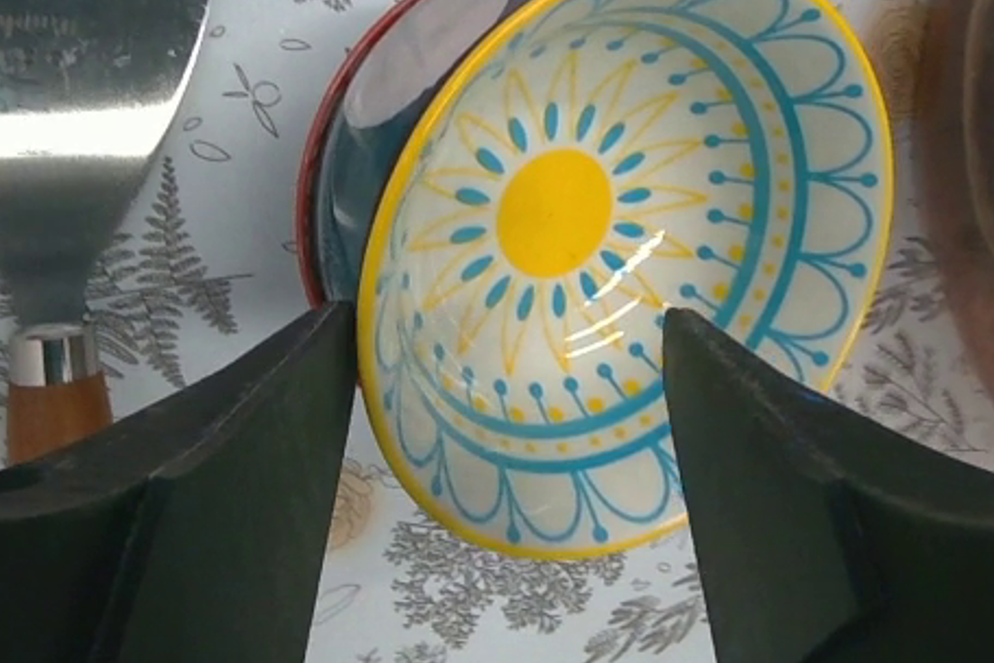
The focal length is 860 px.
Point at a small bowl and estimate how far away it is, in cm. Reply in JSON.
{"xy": [665, 138], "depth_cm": 20.4}
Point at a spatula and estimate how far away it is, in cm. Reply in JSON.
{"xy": [20, 40], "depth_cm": 19.6}
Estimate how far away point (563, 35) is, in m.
0.17
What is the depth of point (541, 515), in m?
0.18
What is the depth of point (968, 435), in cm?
35.8
